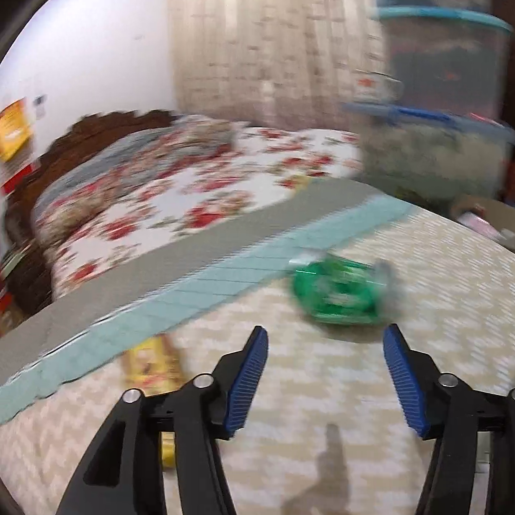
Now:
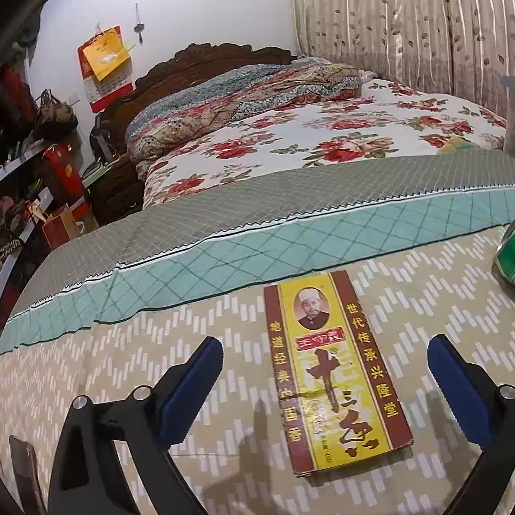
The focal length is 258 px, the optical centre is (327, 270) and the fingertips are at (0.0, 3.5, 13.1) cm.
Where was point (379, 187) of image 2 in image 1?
[215, 251]
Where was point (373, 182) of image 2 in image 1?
[213, 247]
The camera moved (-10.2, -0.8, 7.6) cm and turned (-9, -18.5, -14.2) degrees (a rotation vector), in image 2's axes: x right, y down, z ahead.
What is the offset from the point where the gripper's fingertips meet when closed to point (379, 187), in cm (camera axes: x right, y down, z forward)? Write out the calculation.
Match in image 1: (215, 251)
Lens distortion: too large to triangulate
Estimated depth ≈ 32.6 cm
Right of the camera ≈ 6.8 cm
Down from the camera ≈ -11.1 cm
Offset = (right, down, depth) - fingertips = (6.8, -11.1, 32.6) - (0.0, 3.5, 13.1) = (6.8, -14.6, 19.5) cm
Between the fingers? no
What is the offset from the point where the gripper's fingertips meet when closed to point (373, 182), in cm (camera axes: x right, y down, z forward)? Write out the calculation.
Match in image 1: (213, 247)
Lens distortion: too large to triangulate
Estimated depth ≈ 33.8 cm
Right of the camera ≈ 6.3 cm
Down from the camera ≈ -12.2 cm
Offset = (right, down, depth) - fingertips = (6.3, -12.2, 33.8) - (0.0, 3.5, 13.1) = (6.3, -15.7, 20.7) cm
Between the fingers? no
